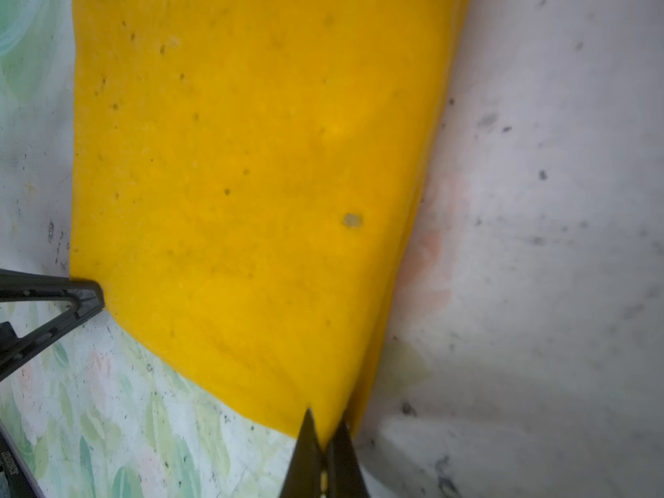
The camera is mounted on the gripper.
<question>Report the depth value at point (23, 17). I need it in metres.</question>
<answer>About 0.241m</answer>
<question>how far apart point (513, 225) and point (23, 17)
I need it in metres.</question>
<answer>About 0.395m</answer>
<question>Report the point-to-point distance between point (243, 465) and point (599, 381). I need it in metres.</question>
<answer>About 0.129m</answer>
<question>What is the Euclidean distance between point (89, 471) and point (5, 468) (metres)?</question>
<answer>About 0.214m</answer>
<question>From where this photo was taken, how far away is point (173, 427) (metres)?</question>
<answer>About 0.143m</answer>
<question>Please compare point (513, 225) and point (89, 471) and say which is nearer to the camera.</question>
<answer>Point (513, 225)</answer>
